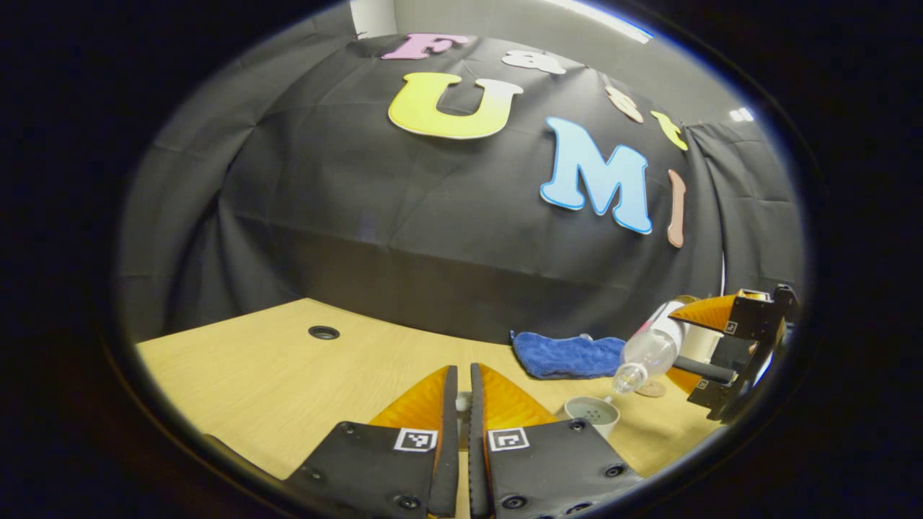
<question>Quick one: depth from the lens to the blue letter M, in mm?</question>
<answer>around 508mm</answer>
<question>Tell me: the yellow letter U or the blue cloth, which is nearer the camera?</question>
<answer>the blue cloth</answer>
